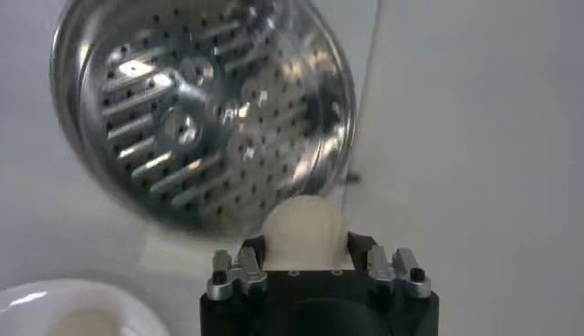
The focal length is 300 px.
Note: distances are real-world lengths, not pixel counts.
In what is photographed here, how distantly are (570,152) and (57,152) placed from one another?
1239mm

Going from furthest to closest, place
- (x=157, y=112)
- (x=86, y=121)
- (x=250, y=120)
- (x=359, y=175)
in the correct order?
(x=359, y=175), (x=250, y=120), (x=157, y=112), (x=86, y=121)

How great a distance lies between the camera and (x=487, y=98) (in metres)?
0.769

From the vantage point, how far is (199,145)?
0.349m

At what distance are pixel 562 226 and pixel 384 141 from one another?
0.625 meters

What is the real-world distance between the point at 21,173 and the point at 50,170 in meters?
0.031

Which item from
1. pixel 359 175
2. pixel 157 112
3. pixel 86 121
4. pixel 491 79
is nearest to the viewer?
pixel 86 121

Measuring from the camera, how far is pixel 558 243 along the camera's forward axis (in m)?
0.815

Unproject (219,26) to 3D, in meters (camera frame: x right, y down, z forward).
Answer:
(-0.093, -0.183, 0.373)

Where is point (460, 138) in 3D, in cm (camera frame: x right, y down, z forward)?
(40.3, -8.5, 72.5)

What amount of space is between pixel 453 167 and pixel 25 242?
2.621 ft

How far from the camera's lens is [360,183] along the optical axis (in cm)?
60.5

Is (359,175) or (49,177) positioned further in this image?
(359,175)

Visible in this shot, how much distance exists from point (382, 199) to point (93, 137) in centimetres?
50.9

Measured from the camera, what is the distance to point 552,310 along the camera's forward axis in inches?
30.64

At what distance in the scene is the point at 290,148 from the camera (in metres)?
0.386

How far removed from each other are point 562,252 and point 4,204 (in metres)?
1.205

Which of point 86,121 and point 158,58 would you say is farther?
point 158,58

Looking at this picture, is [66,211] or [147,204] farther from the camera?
[66,211]

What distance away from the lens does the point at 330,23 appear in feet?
2.041

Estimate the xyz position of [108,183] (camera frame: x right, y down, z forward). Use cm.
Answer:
(-18.6, 1.0, 29.8)

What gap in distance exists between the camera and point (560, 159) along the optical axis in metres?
0.859

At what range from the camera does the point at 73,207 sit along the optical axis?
1.348 feet
